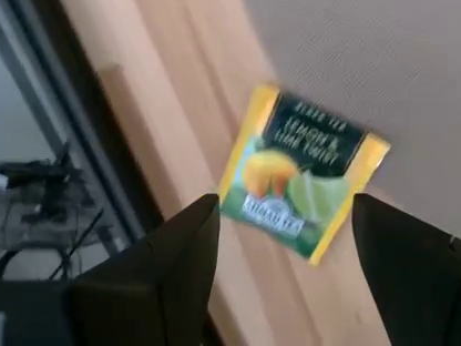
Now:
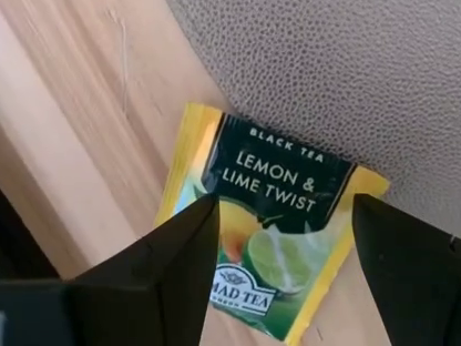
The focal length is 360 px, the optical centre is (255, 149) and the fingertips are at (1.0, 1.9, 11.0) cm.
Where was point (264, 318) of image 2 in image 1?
[295, 240]
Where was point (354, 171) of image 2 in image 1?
[365, 136]
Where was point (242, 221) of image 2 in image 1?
[285, 167]
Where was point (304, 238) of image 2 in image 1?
[327, 184]
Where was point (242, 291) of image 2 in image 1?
[281, 218]
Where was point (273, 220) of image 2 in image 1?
[308, 166]
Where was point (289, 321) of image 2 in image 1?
[313, 244]
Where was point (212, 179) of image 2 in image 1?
[268, 136]
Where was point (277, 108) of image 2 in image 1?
[315, 87]
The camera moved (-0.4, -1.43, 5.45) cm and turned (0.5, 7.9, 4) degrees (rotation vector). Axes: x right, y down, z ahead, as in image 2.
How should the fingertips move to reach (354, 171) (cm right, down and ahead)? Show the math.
Same point in image 1: (365, 136)
Lens distortion: small
Without the rotation = (365, 136) rotated by (-0.5, -7.9, -4) degrees = (312, 134)
Shift in x = 312 - 354 = -42 px
Pixels from centre = 312 - 255 = 57 px
Depth = (focal length * move right - pixels from centre * move ahead) / shift = (360 * (-0.4) - 57 * 5.45) / (-42) = (-144 - 310.65) / (-42) = -454.65 / (-42) = 10.8 cm
Right of the camera = (x - centre x) * depth / focal length = (354 - 255) * 10.8 / 360 = 3.0 cm
Down from the camera = (y - centre y) * depth / focal length = (171 - 149) * 10.8 / 360 = 0.7 cm
From the fingertips = (right, down, depth) - fingertips = (3.0, 0.7, 10.8) - (1.0, 1.9, 11.0) = (2.0, -1.2, -0.2) cm
Between the fingers? maybe
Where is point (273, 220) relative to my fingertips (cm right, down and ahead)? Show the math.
Same point in image 1: (308, 166)
Lens distortion: small
Without the rotation = (308, 166) rotated by (-0.5, -7.9, -4) degrees = (259, 167)
Shift in y = 167 - 220 = -53 px
Pixels from centre = 167 - 149 = 18 px
Depth = (focal length * move down - pixels from centre * move ahead) / shift = (360 * (-1.43) - 18 * 5.45) / (-53) = (-514.8 - 98.1) / (-53) = -612.9 / (-53) = 11.6 cm
Right of the camera = (x - centre x) * depth / focal length = (273 - 255) * 11.6 / 360 = 0.6 cm
Down from the camera = (y - centre y) * depth / focal length = (220 - 149) * 11.6 / 360 = 2.3 cm
From the fingertips = (right, down, depth) - fingertips = (0.6, 2.3, 11.6) - (1.0, 1.9, 11.0) = (-0.4, 0.4, 0.6) cm
Between the fingers? yes
